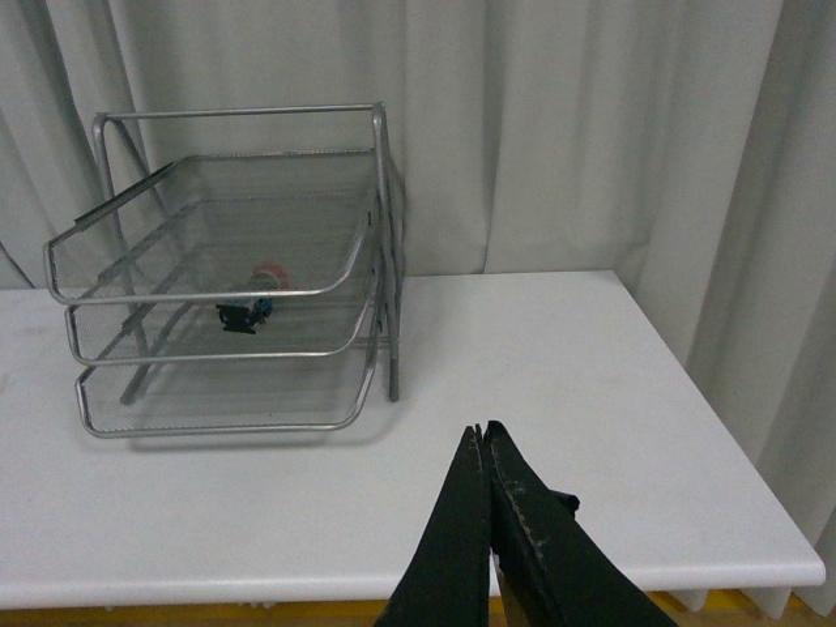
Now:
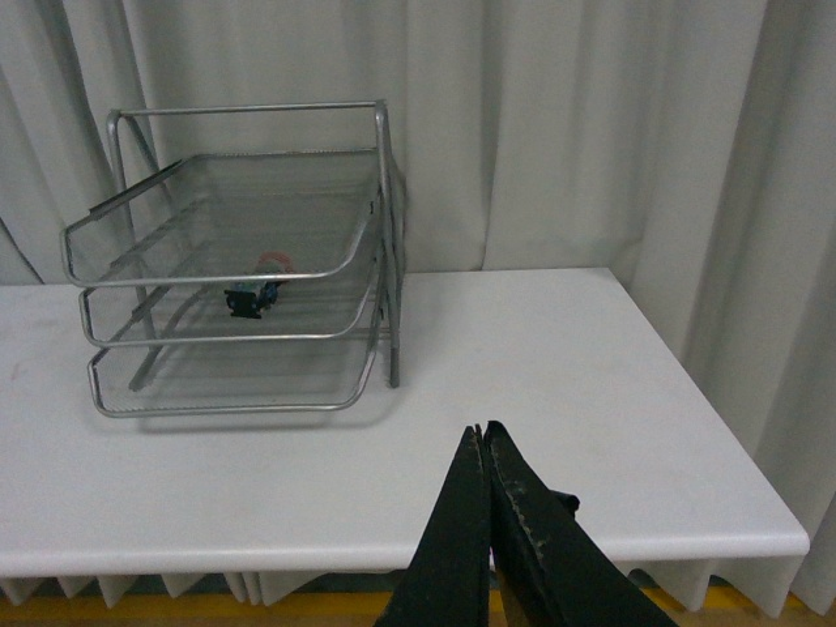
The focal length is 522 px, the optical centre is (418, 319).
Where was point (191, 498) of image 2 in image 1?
[183, 523]
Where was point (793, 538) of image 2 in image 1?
[809, 567]
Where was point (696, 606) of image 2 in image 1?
[697, 607]
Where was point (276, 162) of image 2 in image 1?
[270, 164]
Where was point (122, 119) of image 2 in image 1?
[108, 122]
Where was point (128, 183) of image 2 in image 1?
[116, 190]
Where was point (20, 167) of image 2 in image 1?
[5, 171]
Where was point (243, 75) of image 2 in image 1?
[235, 74]
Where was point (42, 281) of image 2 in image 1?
[32, 285]
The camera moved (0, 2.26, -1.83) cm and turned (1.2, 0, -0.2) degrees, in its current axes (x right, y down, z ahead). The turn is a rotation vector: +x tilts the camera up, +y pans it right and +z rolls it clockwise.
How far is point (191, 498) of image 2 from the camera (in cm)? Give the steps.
Same point in image 1: (183, 523)
Lens distortion: small
Without the rotation = (183, 523) rotated by (-1.2, 0, 0.2) degrees = (180, 535)
Disparity in y = 535 - 498 = 37 px
Pixels from centre = 535 - 319 = 216 px
Depth = (focal length * move down - pixels from centre * move ahead) / disparity = (522 * 2.26 - 216 * (-1.83)) / 37 = (1179.72 - (-395.28)) / 37 = 1575 / 37 = 42.6 cm
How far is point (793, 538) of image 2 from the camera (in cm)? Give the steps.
Same point in image 1: (809, 567)
Lens distortion: small
Without the rotation = (809, 567) rotated by (-1.2, 0, 0.2) degrees = (812, 582)
Disparity in y = 582 - 538 = 44 px
Pixels from centre = 582 - 319 = 263 px
Depth = (focal length * move down - pixels from centre * move ahead) / disparity = (522 * 2.26 - 263 * (-1.83)) / 44 = (1179.72 - (-481.29)) / 44 = 1661.01 / 44 = 37.8 cm
